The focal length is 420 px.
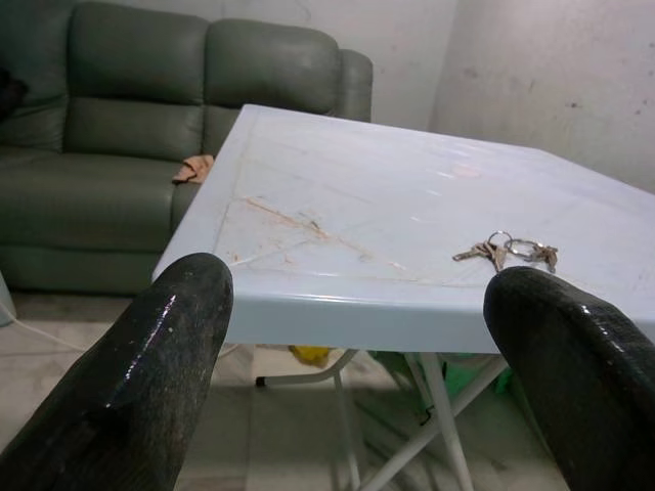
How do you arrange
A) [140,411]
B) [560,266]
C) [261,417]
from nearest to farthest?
[140,411] < [560,266] < [261,417]

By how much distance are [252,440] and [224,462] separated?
78 millimetres

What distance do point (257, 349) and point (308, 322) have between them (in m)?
0.981

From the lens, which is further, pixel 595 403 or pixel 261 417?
pixel 261 417

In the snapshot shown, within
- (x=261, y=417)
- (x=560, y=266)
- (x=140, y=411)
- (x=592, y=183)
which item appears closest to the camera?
(x=140, y=411)

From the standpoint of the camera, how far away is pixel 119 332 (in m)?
0.066

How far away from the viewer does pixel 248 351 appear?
1.209 m

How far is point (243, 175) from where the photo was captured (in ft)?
1.651

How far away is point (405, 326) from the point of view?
30.2cm

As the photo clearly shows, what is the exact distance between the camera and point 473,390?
0.655m

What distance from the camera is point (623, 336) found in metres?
0.068

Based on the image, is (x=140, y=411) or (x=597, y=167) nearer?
(x=140, y=411)

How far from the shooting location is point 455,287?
1.085 ft

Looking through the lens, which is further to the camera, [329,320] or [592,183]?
[592,183]

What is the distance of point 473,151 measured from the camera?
844 mm

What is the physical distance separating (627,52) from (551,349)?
1189 mm

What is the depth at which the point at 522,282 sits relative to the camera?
3.61 inches

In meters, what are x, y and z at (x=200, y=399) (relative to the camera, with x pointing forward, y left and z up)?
(0.081, 0.026, -0.031)

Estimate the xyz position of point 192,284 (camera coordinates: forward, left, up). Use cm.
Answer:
(8.3, 2.8, -0.8)

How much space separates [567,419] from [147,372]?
0.230ft

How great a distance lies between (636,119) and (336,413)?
0.990 m

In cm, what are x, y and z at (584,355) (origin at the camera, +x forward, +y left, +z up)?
(6.9, -4.2, -1.9)

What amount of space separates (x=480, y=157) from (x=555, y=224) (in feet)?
1.139
